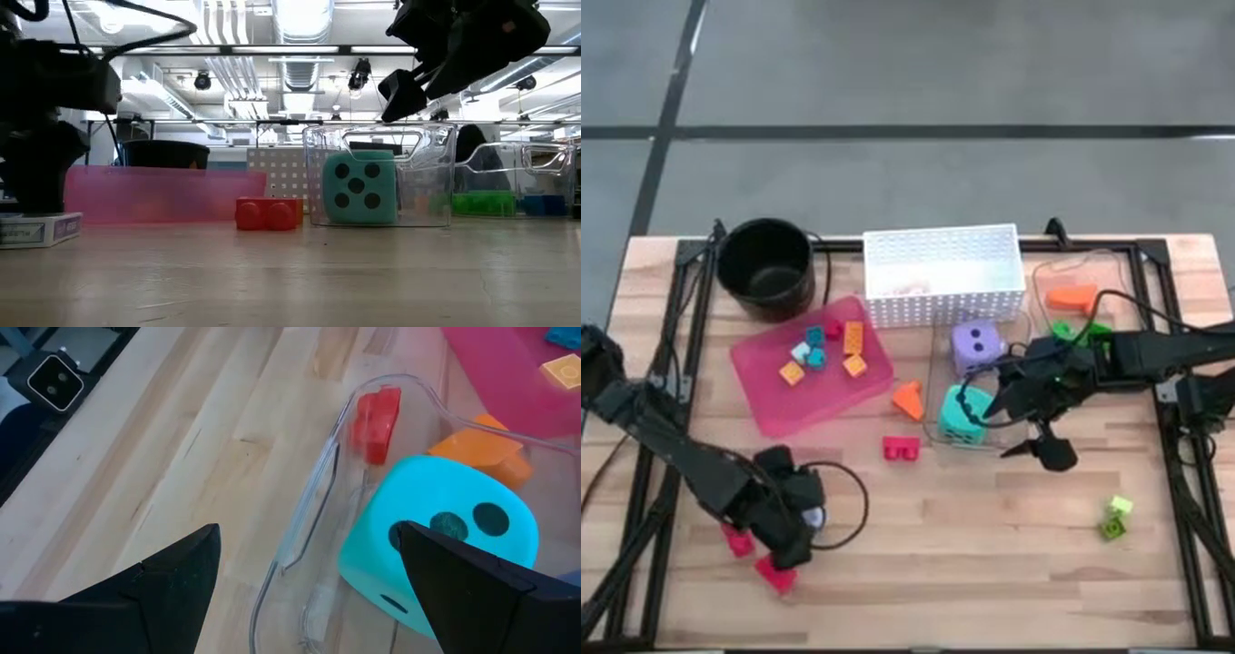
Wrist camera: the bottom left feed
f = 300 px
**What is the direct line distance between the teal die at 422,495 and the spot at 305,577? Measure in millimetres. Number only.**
111

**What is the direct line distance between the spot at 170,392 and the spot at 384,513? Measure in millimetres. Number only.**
273

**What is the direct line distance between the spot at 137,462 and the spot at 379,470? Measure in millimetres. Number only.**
229

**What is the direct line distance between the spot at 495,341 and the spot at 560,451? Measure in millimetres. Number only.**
109

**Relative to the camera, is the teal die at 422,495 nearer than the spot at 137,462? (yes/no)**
Yes

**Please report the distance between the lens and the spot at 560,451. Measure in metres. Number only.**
0.248

